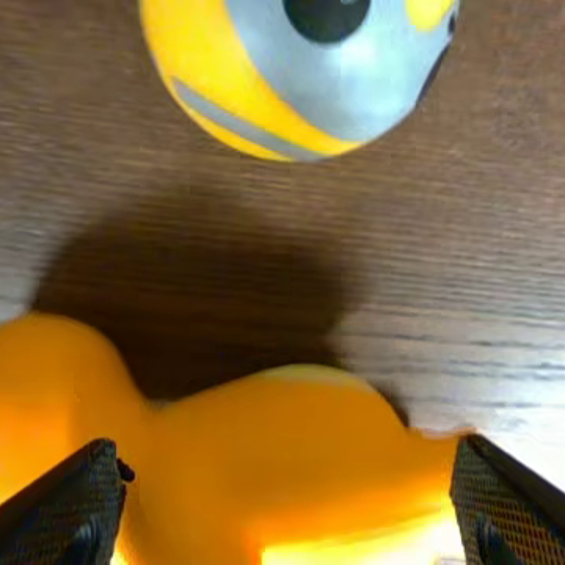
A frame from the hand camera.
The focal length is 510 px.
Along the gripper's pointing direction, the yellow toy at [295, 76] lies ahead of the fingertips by 16 millimeters.
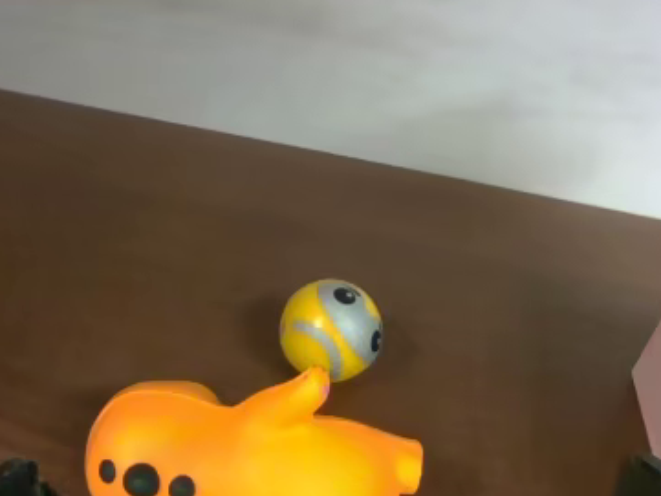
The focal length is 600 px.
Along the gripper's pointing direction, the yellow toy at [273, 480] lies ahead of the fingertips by 95 millimeters.
